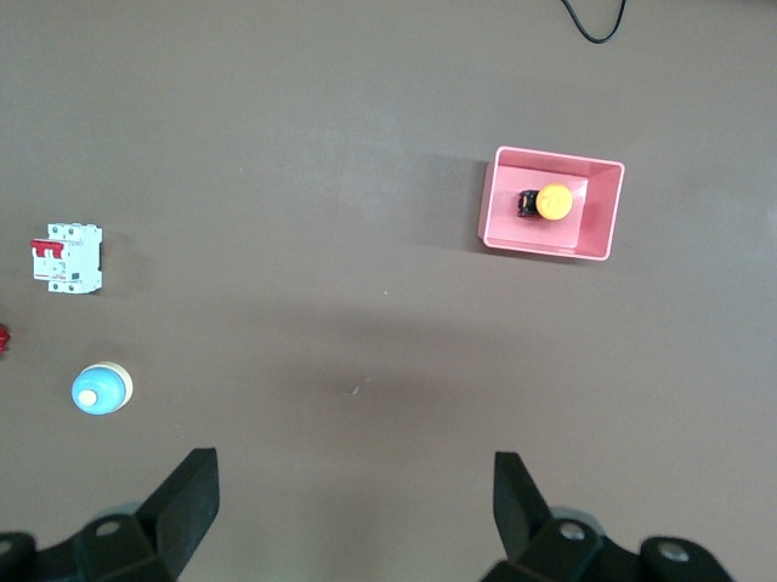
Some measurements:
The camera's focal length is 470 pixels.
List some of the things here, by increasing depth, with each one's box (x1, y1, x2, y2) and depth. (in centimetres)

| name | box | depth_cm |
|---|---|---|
| red plastic part | [30, 239, 64, 258] | 50.7 |
| white circuit breaker | [30, 223, 102, 293] | 51.8 |
| pink plastic tray | [478, 147, 624, 261] | 56.1 |
| blue and white bottle | [72, 361, 132, 415] | 56.1 |

